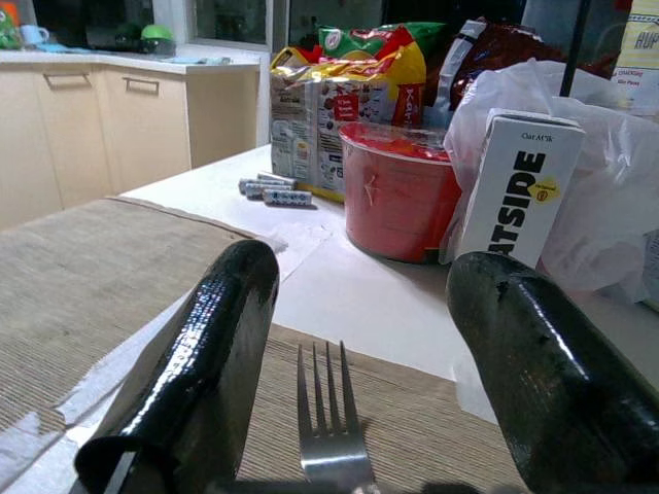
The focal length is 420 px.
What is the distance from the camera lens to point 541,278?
0.08 metres

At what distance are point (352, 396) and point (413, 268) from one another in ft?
0.46

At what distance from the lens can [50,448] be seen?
154mm

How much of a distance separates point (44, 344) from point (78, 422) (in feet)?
0.19

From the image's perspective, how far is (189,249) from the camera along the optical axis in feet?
0.99

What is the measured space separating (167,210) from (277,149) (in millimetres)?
140

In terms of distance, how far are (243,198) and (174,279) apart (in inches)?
6.38

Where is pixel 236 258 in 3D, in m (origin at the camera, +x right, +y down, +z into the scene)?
(-0.019, 0.003, 0.084)

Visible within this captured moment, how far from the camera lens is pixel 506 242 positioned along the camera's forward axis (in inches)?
9.59

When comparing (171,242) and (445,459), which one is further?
(171,242)

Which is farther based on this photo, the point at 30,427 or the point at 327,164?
the point at 327,164

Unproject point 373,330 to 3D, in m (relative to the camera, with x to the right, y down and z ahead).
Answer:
(0.025, 0.050, 0.234)

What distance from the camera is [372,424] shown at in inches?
6.87

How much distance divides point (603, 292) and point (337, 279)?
183mm

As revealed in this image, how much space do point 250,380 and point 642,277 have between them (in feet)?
0.94

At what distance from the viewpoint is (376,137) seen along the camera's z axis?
0.30 m

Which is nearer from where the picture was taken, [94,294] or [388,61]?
[94,294]

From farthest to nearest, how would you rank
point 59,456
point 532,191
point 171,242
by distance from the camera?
point 171,242 > point 532,191 > point 59,456

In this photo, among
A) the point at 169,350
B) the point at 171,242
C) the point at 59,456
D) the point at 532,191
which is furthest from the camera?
the point at 171,242

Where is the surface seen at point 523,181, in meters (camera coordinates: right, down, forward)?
(0.106, -0.033, 0.225)

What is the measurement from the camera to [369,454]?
16.2cm

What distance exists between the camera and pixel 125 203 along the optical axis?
1.213 ft

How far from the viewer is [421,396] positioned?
0.626 feet
